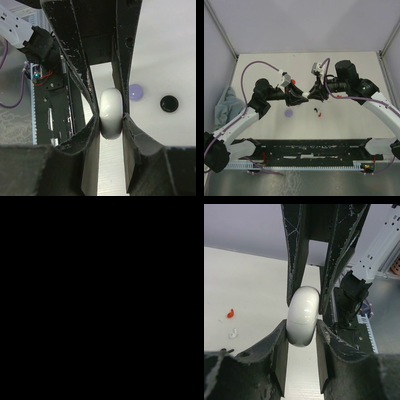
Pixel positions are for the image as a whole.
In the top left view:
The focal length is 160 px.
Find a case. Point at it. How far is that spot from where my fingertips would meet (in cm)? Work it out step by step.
Where the fingertips would meet: at (111, 116), depth ≈ 14.9 cm
Case: at (111, 112), depth ≈ 13.0 cm
Forward = object depth − fingertip depth = 13.0 − 14.9 = -1.9 cm
Right of the fingertips ≈ 0.0 cm
Down from the fingertips ≈ -0.5 cm
Distance = √(forward² + right² + down²) = √((-1.9)² + 0.0² + (-0.5)²) = 2.0 cm
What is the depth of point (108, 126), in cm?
13.1
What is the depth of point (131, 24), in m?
0.13
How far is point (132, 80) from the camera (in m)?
0.49
